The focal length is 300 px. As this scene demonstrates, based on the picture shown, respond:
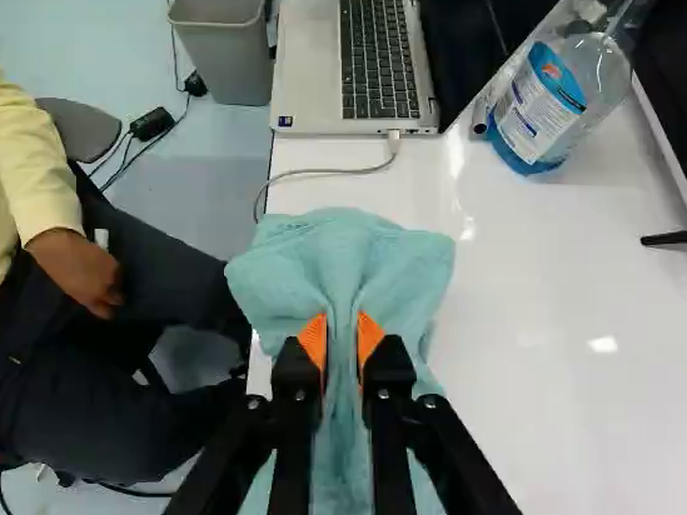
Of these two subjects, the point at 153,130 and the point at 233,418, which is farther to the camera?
the point at 153,130

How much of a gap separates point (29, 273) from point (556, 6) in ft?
2.322

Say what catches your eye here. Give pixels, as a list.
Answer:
- green towel (354, 249)

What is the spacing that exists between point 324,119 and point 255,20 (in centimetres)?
106.2

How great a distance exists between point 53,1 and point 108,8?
1.408 ft

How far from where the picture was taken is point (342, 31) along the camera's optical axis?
0.473 metres

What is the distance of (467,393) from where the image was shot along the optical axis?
0.910ft

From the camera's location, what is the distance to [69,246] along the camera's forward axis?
0.389 metres

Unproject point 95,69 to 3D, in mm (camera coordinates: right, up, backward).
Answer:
(-1320, 1003, -1599)

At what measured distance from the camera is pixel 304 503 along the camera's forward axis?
0.278 ft

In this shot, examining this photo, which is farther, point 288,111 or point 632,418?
point 288,111

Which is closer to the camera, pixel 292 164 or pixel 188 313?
pixel 292 164

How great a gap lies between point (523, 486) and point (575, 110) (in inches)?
13.93

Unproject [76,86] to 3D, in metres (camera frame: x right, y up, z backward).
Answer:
(-1.382, 0.885, -1.546)

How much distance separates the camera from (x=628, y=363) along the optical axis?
29.5cm

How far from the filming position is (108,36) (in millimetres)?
1708

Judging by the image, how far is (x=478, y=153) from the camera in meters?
0.401

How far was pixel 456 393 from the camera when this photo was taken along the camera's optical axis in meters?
0.277
